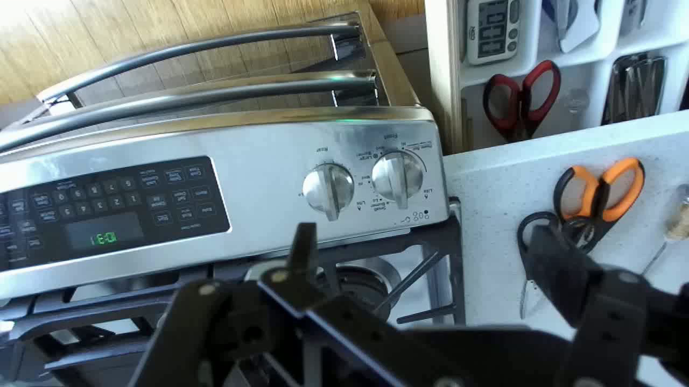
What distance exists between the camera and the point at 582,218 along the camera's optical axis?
440mm

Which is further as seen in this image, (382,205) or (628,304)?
(382,205)

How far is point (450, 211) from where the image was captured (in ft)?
1.41

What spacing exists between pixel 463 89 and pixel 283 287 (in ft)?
1.45

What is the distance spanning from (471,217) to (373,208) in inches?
4.84

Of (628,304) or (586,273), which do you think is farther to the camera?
(586,273)

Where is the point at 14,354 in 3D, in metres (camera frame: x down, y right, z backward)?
(0.173, -0.362, -0.429)

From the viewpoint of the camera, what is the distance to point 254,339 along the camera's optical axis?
11.5 centimetres

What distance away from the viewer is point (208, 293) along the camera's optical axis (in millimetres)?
104

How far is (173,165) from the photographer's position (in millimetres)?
396

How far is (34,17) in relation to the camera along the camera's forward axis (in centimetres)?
77.0

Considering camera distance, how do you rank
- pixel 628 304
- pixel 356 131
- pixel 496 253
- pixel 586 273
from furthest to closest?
pixel 496 253 → pixel 356 131 → pixel 586 273 → pixel 628 304

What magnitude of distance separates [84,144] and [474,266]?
0.46m

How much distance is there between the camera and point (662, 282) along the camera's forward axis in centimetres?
54.2

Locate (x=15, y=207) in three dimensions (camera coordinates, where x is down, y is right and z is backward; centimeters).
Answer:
(1.2, -33.9, -40.4)

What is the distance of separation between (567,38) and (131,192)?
52.1 cm

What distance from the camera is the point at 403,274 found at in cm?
48.2

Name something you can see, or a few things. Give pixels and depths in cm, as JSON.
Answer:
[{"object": "open drawer", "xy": [444, 69], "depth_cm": 44.2}, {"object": "red-handled scissors", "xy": [521, 104], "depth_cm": 49.4}, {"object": "timer", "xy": [492, 29], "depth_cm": 46.6}, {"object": "counter", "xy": [484, 204], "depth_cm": 44.1}]
